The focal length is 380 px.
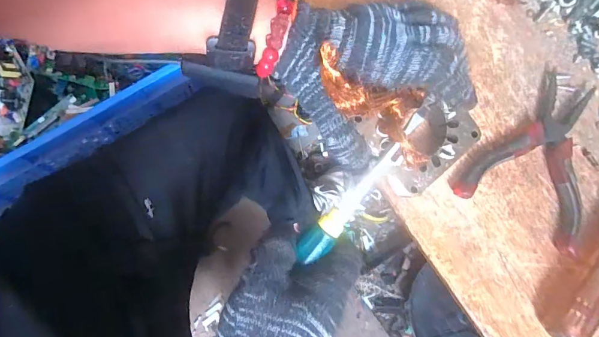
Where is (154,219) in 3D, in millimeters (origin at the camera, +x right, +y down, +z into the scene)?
(-178, 62, 462)

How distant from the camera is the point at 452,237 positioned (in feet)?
1.034

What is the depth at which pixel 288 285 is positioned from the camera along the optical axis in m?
0.262

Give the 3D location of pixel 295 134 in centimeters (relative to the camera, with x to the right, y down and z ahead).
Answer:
(-1.3, -9.7, 108.4)

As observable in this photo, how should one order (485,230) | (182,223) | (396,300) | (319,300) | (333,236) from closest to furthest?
(319,300), (333,236), (485,230), (182,223), (396,300)

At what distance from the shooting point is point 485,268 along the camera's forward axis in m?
0.310

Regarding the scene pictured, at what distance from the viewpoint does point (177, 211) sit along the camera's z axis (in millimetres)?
469

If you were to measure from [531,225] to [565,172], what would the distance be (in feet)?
0.167

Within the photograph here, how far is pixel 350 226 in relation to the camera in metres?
1.035

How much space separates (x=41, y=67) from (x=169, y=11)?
26.00 inches

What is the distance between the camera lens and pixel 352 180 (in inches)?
40.37

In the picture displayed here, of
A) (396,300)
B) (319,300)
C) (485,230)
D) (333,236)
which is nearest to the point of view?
(319,300)

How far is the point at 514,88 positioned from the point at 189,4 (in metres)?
0.284

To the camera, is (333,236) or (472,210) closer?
(333,236)

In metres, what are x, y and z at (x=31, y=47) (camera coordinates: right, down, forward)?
(-0.546, -0.247, 0.757)

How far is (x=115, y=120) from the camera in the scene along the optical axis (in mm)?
686

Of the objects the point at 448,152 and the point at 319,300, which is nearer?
the point at 319,300

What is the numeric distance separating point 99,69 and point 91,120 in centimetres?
21.0

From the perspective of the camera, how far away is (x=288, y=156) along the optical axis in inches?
29.09

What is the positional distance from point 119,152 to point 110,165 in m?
0.023

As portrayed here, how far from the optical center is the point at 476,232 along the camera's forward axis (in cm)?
31.8

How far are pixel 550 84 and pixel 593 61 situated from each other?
54 millimetres

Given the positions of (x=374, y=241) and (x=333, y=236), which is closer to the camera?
(x=333, y=236)
